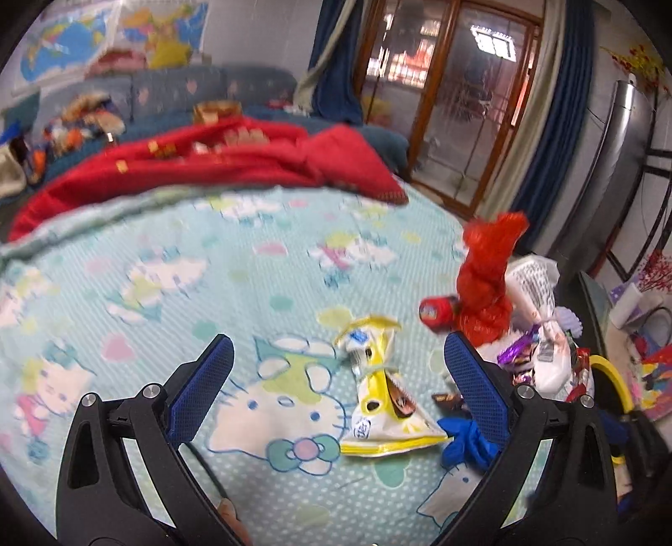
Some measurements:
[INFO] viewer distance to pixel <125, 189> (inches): 11.5
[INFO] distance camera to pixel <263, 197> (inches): 15.4
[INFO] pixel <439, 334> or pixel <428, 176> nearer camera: pixel <439, 334>
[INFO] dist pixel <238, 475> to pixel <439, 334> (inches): 8.7
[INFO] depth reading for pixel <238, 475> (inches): 4.1
